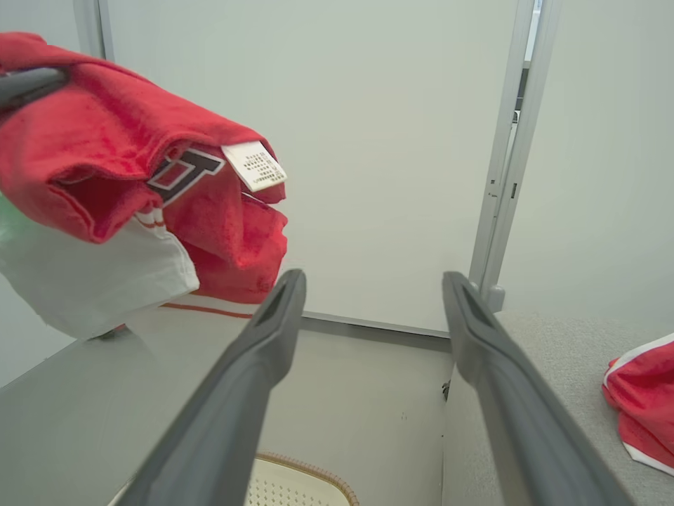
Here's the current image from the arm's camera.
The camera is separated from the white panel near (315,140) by 85 cm.
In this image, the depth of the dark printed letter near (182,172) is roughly 18 cm.
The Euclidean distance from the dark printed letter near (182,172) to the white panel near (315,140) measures 70 cm.
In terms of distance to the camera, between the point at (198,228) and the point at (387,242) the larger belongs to the point at (387,242).
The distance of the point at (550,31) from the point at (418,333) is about 77 cm.
